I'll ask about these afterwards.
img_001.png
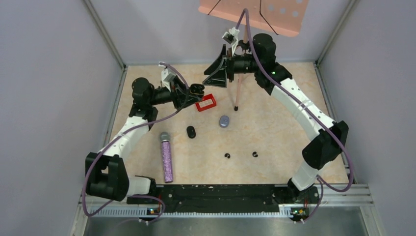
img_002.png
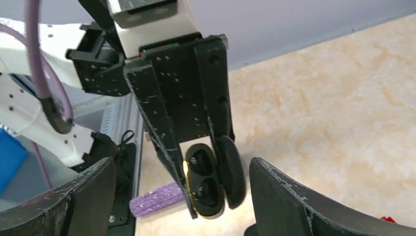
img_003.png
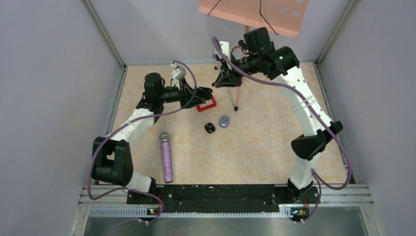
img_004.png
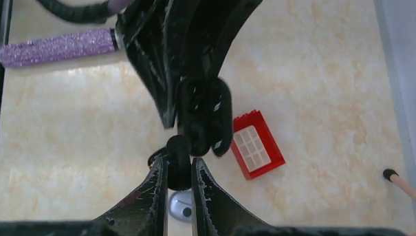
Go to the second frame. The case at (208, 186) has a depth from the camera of 8.0 inches.
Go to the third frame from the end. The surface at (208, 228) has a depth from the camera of 20.7 inches.
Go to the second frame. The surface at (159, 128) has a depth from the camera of 8.7 inches.
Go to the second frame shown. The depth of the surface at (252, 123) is 24.9 inches.
